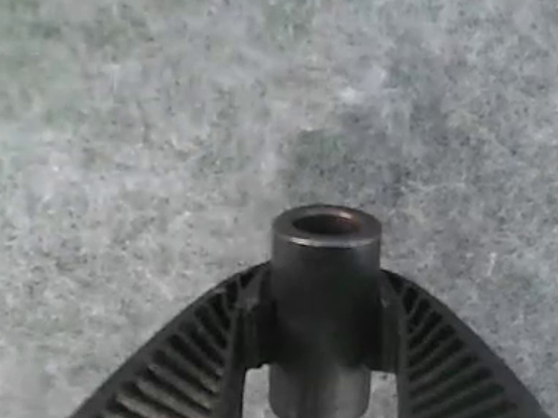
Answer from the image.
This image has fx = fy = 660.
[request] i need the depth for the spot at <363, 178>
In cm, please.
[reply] 13.8 cm
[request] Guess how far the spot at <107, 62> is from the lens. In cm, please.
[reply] 13.8 cm
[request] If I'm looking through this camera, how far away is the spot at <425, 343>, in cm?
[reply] 10.4 cm
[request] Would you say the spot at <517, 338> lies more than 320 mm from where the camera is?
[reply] no
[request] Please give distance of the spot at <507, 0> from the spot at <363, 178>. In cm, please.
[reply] 4.8 cm
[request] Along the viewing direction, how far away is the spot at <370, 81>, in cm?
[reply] 13.6 cm
